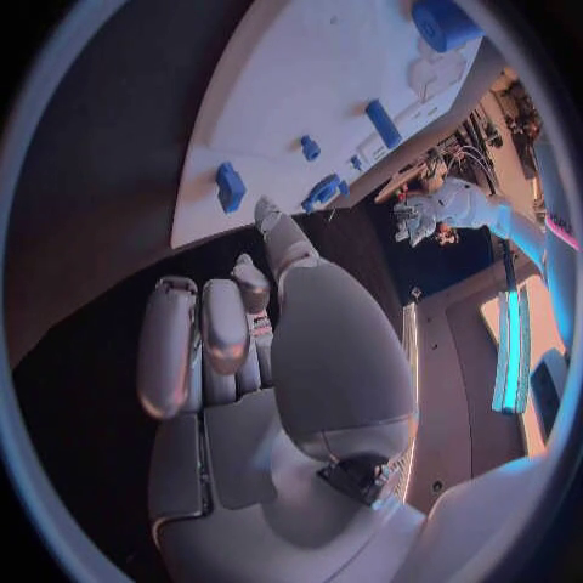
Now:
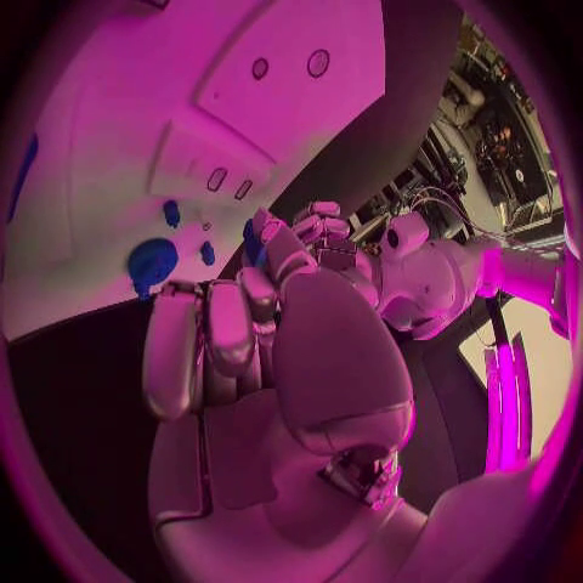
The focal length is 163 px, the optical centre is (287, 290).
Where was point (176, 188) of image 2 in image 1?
[367, 152]
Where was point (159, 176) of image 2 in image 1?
[368, 146]
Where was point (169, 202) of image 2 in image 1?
[355, 156]
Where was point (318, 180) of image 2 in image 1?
[400, 150]
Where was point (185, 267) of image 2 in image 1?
hidden
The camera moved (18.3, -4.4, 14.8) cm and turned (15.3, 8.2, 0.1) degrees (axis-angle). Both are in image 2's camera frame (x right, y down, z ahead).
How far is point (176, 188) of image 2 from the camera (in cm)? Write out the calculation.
In image 1: (367, 152)
Lens distortion: too large to triangulate
Estimated depth ≈ 10.7 cm
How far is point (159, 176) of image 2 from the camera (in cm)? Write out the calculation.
In image 1: (368, 146)
Lens distortion: too large to triangulate
Estimated depth ≈ 8.8 cm
